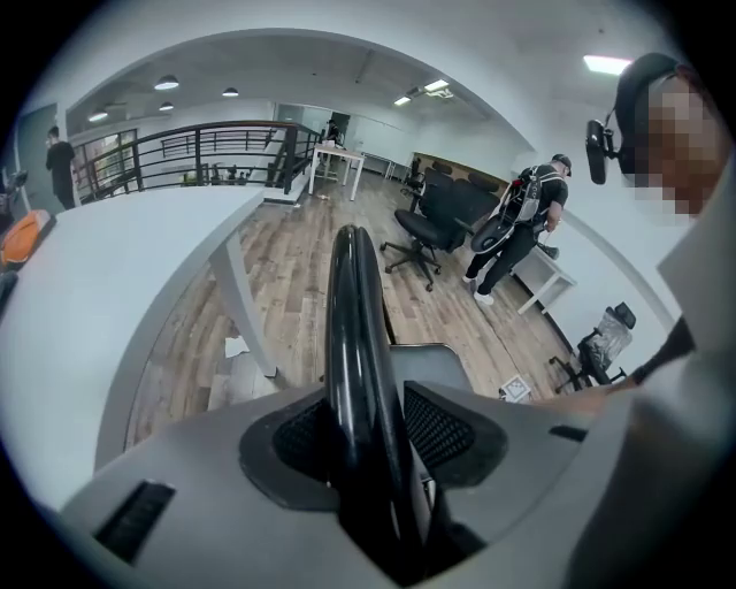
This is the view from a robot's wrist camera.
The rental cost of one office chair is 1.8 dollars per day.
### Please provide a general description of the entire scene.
The photo is a wide, fisheye view of a bright indoor space with white walls, white tables and several black office chairs. A person wearing a cap and a backpack stands near a small white table, and other people are visible elsewhere in the room. A dark railing runs along an opening on the left side.

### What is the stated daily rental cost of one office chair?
1.8 dollars

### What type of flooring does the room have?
The floor has a wood-plank appearance.

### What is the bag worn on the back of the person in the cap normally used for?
It is normally used for carrying personal belongings.

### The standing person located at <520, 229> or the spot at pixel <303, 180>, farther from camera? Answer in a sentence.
In terms of distance to the camera, between the standing person located at <520, 229> and the spot at pixel <303, 180> the larger belongs to the spot at pixel <303, 180>.

